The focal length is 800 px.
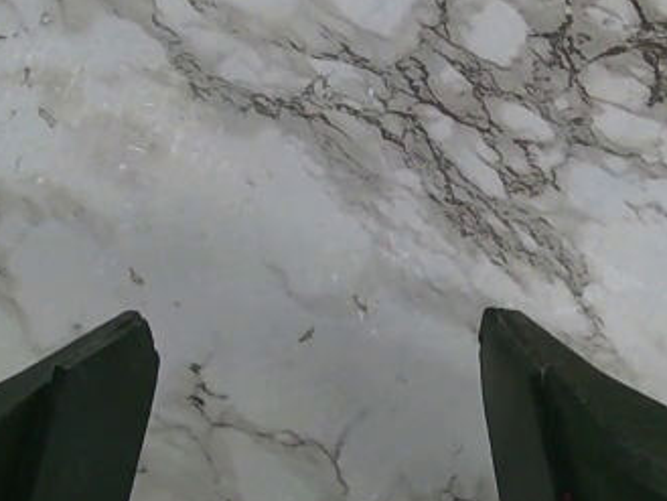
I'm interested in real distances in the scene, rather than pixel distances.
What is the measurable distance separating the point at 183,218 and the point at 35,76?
0.059 metres

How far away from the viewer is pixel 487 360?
0.475 ft

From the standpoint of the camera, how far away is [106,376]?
0.396ft

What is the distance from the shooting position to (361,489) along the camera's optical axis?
0.854ft

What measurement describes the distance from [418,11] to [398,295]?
3.63 inches

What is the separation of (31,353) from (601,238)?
18.8cm

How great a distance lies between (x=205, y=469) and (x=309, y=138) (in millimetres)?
108

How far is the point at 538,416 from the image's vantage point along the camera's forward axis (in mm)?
106

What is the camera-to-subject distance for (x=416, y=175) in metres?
0.258

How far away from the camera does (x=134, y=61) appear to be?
23.8cm

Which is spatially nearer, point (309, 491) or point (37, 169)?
point (37, 169)

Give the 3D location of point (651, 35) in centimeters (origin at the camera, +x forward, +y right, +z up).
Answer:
(27.2, 11.1, 7.5)

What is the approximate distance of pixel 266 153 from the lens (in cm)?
24.7

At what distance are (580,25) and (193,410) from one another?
180 mm

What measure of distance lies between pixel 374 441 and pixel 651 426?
178 millimetres

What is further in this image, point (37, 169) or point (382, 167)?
point (382, 167)

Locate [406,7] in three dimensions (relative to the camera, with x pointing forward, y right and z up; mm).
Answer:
(253, 24, 78)

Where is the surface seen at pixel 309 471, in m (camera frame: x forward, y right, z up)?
(0.256, -0.008, -0.070)

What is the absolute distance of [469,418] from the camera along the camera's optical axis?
0.266 m

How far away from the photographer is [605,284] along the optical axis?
274 mm

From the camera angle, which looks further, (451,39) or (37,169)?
(451,39)
